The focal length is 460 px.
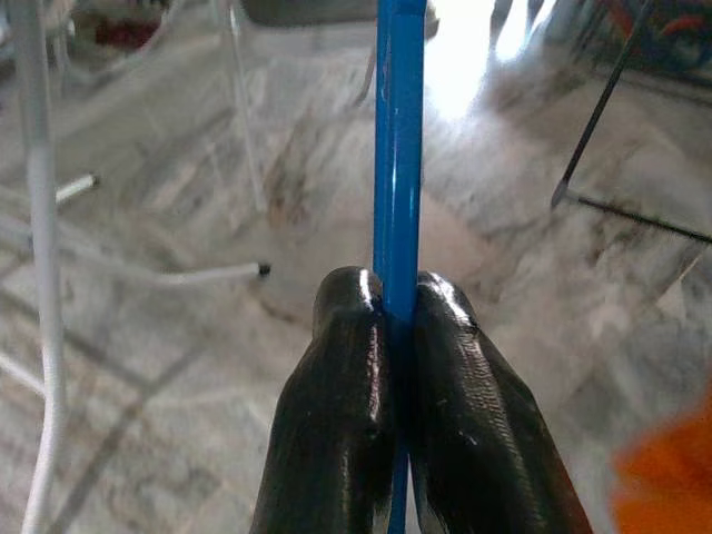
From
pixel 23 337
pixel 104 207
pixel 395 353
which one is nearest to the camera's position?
pixel 395 353

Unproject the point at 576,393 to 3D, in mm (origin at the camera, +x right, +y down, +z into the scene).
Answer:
(404, 236, 841)

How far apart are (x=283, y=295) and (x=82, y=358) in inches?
14.59

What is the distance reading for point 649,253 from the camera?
105.8cm

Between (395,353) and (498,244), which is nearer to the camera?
(395,353)

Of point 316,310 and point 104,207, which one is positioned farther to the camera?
point 104,207

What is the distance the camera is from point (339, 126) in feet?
4.050

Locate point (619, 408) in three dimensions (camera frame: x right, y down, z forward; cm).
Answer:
(47.8, 26.2, 83.2)

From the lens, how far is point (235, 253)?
96.2 cm

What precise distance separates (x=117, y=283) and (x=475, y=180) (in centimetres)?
85.4

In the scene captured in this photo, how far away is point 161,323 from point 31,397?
229 mm

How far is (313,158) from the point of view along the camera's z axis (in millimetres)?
1151

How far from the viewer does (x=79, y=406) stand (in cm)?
75.3

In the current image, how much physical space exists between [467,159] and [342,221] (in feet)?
1.338

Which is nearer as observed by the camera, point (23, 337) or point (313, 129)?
point (23, 337)

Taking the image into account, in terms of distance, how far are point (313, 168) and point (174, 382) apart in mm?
596

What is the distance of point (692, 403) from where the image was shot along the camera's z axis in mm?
851

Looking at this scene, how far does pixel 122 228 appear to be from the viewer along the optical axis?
97.5 cm

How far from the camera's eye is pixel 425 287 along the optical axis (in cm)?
8.0

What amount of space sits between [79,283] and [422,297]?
98.6cm

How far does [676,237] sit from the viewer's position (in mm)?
1095

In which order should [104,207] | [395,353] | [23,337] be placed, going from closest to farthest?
1. [395,353]
2. [23,337]
3. [104,207]

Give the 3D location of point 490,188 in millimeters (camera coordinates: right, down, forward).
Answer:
(329, -196, 1143)
